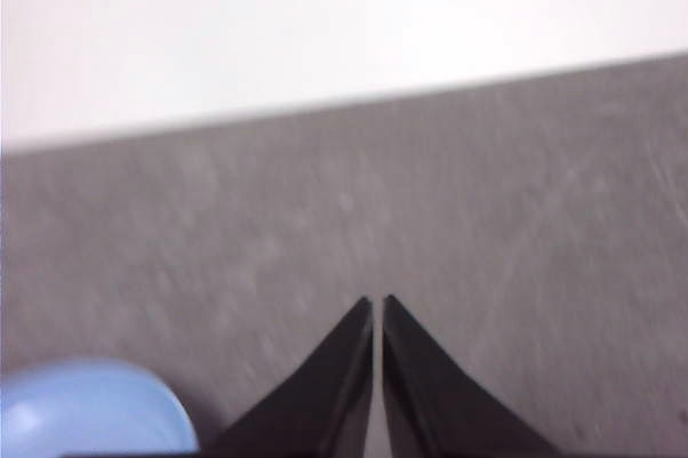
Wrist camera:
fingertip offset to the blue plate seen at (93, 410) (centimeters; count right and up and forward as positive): -16.6, -15.9, 13.2
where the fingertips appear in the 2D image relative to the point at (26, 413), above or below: above
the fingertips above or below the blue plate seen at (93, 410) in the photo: above
